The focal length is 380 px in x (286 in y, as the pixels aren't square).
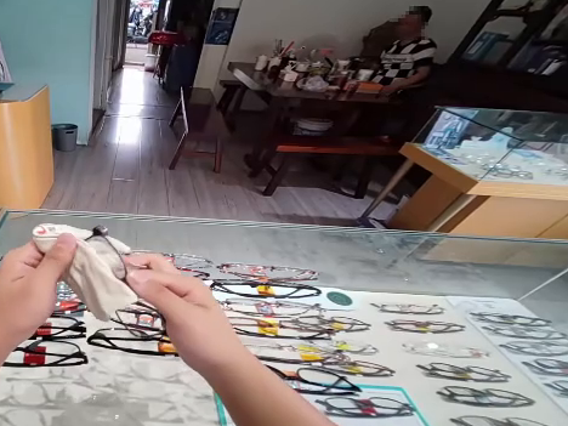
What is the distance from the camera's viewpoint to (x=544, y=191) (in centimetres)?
238.8

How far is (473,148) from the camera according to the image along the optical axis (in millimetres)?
2633

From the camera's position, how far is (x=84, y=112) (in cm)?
299.9

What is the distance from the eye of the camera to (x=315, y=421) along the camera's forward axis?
29.1cm

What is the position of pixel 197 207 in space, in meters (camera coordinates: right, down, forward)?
(-0.531, -0.068, 2.568)

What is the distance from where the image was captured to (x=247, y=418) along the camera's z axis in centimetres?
28.2

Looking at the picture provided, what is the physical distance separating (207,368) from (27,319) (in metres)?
0.149

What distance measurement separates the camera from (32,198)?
1.949 meters

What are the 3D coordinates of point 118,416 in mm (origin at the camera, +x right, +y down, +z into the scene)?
(-217, 402, 480)

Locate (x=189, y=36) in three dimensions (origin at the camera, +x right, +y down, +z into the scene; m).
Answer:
(-1.304, -3.258, 5.735)

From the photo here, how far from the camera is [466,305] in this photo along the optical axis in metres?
1.089

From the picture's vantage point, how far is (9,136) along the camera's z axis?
63.27 inches

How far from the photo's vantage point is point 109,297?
0.258m
